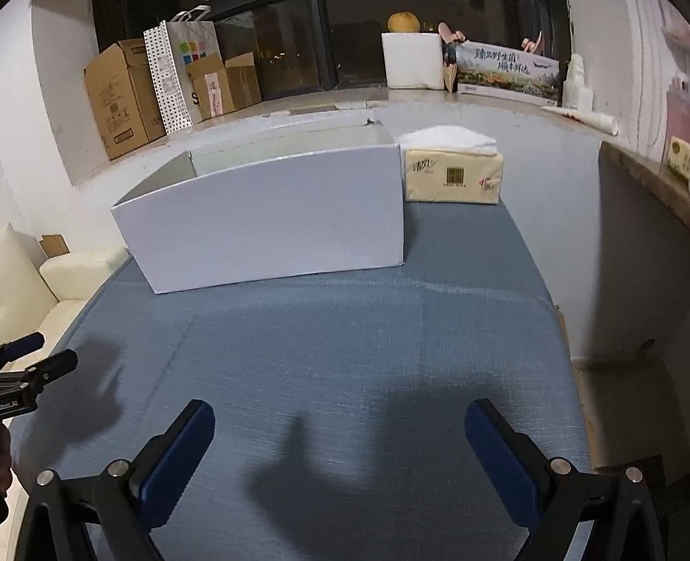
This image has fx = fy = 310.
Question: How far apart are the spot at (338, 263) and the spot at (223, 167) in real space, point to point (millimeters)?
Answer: I get 269 mm.

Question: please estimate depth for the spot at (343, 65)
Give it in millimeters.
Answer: 866 mm or so.

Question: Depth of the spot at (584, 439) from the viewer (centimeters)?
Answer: It's roughly 13.6 cm from the lens.

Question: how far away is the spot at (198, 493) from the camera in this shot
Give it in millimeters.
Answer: Looks like 140 mm.

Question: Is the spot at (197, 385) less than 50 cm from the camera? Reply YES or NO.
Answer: YES

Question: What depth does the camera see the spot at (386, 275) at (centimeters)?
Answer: The spot at (386, 275) sits about 28.5 cm away.

